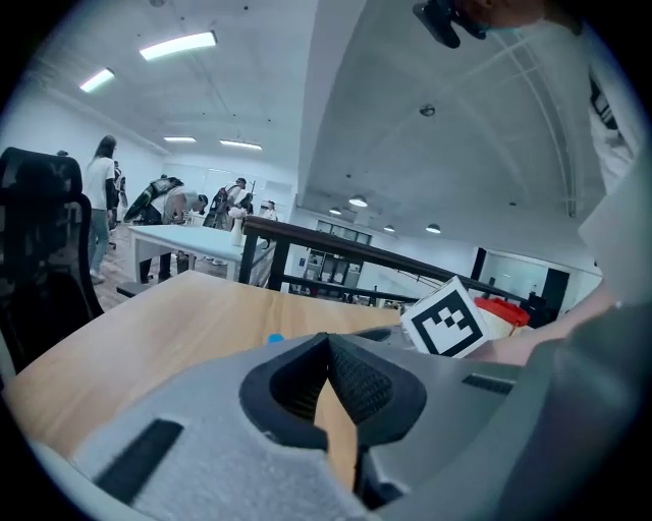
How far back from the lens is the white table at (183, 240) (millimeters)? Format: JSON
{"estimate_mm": 829}
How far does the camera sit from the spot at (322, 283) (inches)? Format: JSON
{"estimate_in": 28.9}
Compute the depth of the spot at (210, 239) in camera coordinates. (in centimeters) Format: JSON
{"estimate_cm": 105.3}
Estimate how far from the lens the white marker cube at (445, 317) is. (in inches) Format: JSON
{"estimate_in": 4.4}
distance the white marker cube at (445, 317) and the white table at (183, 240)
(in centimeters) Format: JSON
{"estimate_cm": 130.9}
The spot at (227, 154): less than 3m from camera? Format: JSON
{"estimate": false}
